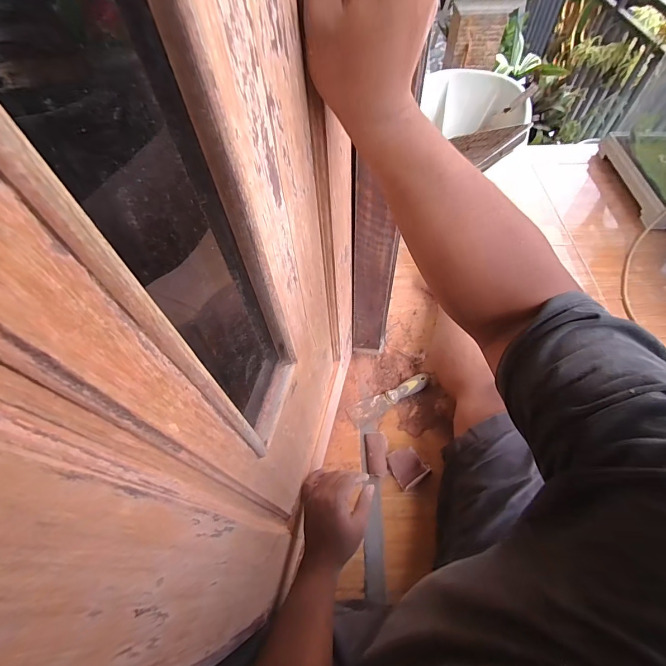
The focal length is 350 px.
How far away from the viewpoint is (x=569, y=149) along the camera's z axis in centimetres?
129.9

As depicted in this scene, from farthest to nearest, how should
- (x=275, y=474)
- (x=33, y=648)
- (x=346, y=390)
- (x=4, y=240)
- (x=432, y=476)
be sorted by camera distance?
(x=346, y=390) > (x=432, y=476) > (x=275, y=474) > (x=33, y=648) > (x=4, y=240)

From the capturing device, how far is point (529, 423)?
25.9 centimetres

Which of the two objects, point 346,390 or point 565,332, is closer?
point 565,332

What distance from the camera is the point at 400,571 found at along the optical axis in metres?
0.579

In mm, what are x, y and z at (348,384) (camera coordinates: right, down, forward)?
(33, 111, 750)

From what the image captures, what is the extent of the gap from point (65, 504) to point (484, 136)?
115.2 centimetres

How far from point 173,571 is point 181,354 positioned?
121mm

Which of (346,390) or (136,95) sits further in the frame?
(346,390)

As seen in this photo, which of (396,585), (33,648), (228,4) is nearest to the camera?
(33,648)

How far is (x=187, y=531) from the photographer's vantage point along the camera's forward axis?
190 mm

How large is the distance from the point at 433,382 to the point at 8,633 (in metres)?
0.721

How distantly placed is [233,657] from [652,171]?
155.4 cm

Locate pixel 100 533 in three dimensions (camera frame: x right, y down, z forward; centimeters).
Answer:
(-8.4, 7.3, 12.6)

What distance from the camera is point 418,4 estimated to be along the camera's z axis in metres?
0.195

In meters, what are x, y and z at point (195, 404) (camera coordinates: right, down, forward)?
(-0.073, 0.038, 0.183)

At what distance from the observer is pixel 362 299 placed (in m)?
0.645

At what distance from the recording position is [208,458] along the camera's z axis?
0.685 feet

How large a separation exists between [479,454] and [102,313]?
0.583 meters

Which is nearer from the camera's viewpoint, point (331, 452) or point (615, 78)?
point (331, 452)

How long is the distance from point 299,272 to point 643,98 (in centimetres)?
234.5

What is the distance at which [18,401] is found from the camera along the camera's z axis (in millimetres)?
101

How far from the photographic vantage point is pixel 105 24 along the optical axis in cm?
10.9
